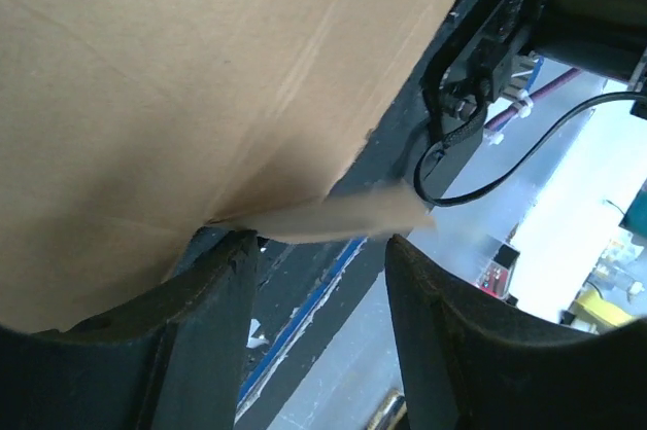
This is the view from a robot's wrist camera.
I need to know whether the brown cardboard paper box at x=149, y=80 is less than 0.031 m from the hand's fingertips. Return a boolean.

False

